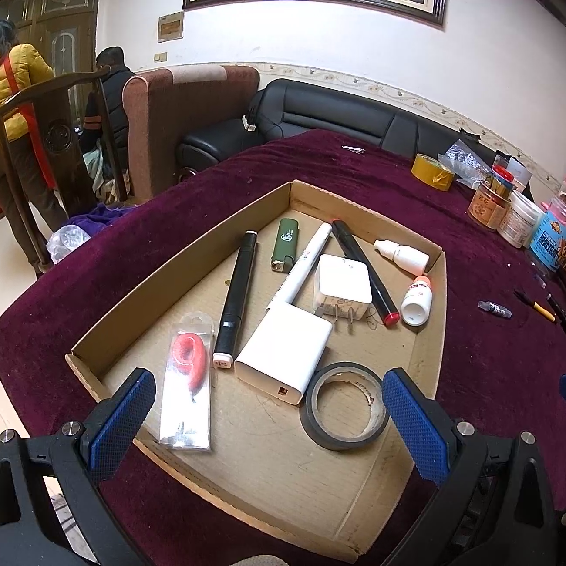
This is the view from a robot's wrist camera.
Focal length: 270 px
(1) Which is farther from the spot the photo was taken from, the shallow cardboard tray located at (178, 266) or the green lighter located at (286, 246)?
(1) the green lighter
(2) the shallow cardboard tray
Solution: 1
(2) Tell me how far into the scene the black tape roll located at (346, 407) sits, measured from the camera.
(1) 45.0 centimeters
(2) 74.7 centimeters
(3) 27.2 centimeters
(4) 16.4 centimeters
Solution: 4
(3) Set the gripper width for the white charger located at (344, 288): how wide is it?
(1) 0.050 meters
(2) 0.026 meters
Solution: 1
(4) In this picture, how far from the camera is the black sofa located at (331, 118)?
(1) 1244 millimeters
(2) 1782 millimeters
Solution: 1
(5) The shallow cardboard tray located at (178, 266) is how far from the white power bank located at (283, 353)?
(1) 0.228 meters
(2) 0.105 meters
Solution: 2
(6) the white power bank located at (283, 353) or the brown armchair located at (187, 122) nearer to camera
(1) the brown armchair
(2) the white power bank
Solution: 2
